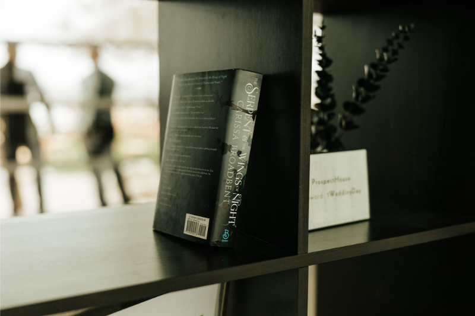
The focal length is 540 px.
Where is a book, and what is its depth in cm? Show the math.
Location: (206, 155)
Opposite edges: (192, 240), (221, 70)
Size in pixels = √((221 - 192)² + (240 - 70)²) = 172 px
Real size ≈ 23.0 cm
Distance from the camera = focal length × real size / size in pixels = 540 × 23.0 / 172 = 72.2 cm
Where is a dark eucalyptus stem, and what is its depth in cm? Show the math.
Location: (360, 95)
Opposite edges: (310, 149), (411, 24)
Size in pixels = √((411 - 310)² + (149 - 24)²) = 161 px
Real size ≈ 28.4 cm
Distance from the camera = focal length × real size / size in pixels = 540 × 28.4 / 161 = 95.3 cm
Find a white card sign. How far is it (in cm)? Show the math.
Location: (338, 188)
Opposite edges: (330, 225), (346, 151)
Size in pixels = √((346 - 330)² + (225 - 151)²) = 76 px
Real size ≈ 12.0 cm
Distance from the camera = focal length × real size / size in pixels = 540 × 12.0 / 76 = 85.3 cm
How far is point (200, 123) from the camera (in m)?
0.75
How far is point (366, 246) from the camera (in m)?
0.75
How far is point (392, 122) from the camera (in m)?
1.02
